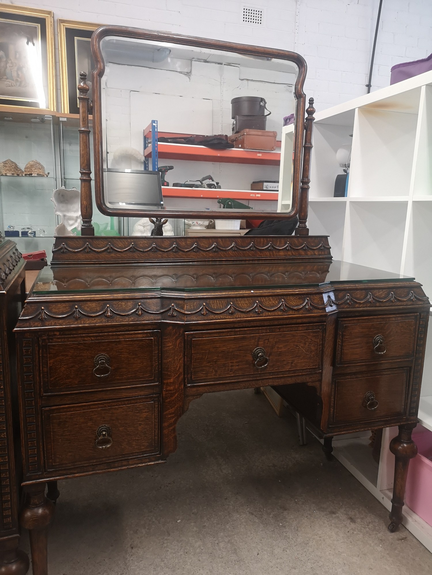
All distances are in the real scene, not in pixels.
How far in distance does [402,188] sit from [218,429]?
59.0 inches

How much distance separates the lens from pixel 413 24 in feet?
11.0

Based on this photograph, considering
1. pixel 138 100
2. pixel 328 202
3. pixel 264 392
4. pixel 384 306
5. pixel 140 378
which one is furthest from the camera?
pixel 264 392

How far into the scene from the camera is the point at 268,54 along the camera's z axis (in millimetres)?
1522

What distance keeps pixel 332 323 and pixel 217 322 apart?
0.36 metres

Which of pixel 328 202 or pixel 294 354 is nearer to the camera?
pixel 294 354

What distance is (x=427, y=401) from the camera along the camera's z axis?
154cm

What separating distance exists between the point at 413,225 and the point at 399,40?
277cm

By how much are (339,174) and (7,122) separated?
218 cm

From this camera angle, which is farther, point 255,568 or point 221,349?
point 255,568

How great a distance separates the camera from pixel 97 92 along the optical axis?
1.34 m

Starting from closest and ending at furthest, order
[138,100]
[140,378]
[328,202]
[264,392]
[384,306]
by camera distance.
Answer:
[140,378], [384,306], [138,100], [328,202], [264,392]

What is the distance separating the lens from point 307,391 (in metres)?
1.45

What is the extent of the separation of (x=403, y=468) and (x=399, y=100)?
138 cm

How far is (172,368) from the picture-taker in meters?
1.03

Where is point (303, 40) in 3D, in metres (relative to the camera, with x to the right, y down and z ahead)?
(0.69, -1.93, 3.11)

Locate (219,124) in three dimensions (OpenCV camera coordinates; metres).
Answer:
(0.01, -0.63, 1.53)

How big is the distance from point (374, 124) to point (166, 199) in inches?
39.2

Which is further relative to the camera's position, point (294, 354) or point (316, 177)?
point (316, 177)

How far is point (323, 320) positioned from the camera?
1.15 m

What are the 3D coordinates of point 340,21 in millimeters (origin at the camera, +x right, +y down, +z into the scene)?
(991, -2128, 3172)

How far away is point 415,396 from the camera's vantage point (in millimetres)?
1331

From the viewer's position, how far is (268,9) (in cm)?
297
